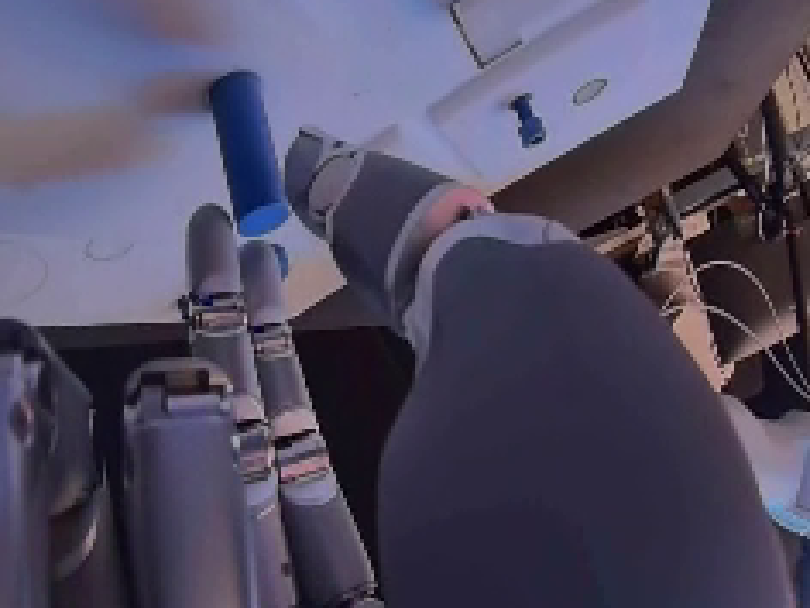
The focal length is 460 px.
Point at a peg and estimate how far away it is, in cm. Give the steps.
Pixel: (245, 156)
Opposite edges: (229, 73), (267, 234)
Apparent size = sqrt((267 - 229)^2 + (234 - 73)^2) = 165 px
Physical size ≈ 4.3 cm
Depth = focal length * physical size / apparent size = 460 * 4.3 / 165 = 12.0 cm
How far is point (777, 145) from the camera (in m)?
0.598
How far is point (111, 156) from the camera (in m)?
0.144
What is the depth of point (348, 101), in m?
0.178
